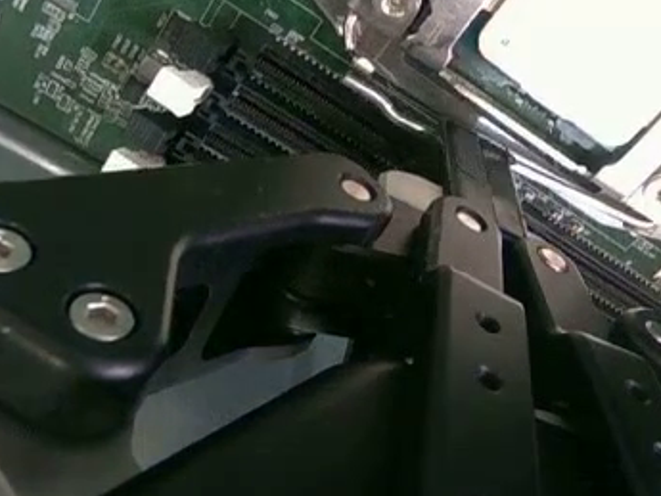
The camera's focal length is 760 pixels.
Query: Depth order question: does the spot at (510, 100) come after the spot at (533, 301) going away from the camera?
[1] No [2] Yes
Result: [2] Yes
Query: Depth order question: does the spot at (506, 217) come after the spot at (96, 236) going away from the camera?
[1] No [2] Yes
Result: [2] Yes
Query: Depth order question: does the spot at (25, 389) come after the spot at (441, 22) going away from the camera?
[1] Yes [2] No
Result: [2] No
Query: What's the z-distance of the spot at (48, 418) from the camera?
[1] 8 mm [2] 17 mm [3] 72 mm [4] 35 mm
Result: [3] 72 mm
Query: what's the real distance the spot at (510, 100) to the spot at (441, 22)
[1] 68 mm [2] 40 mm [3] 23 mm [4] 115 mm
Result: [3] 23 mm
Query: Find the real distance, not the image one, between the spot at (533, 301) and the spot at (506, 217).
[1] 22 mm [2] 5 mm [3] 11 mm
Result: [1] 22 mm
